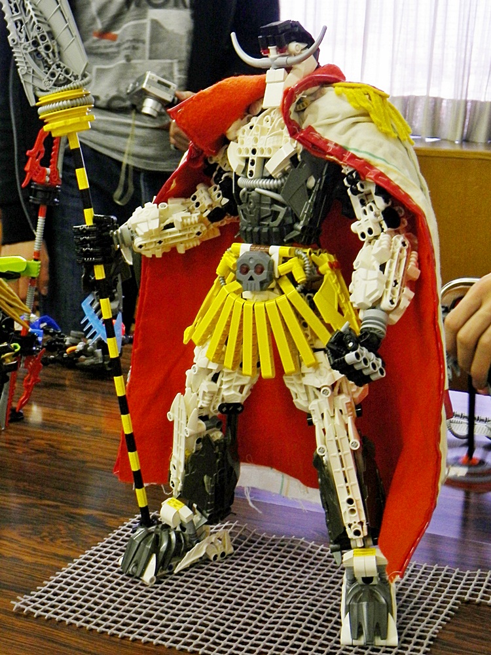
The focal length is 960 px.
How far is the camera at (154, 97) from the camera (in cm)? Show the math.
Edges: (136, 110), (170, 81)
Real span ≈ 8.0 cm
Apparent span = √((170 - 136)² + (110 - 81)²) = 45 px
Distance = focal length × real span / apparent span = 960 × 8.0 / 45 = 170.7 cm
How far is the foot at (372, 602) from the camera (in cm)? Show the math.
Edges: (369, 546), (368, 645)
Real span ≈ 7.2 cm
Apparent span = √((369 - 368)² + (645 - 546)²) = 99 px
Distance = focal length × real span / apparent span = 960 × 7.2 / 99 = 69.8 cm
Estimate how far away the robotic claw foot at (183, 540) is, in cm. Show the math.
Edges: (121, 568), (226, 530)
Real span ≈ 9.0 cm
Apparent span = √((226 - 121)² + (568 - 530)²) = 112 px
Distance = focal length × real span / apparent span = 960 × 9.0 / 112 = 77.1 cm
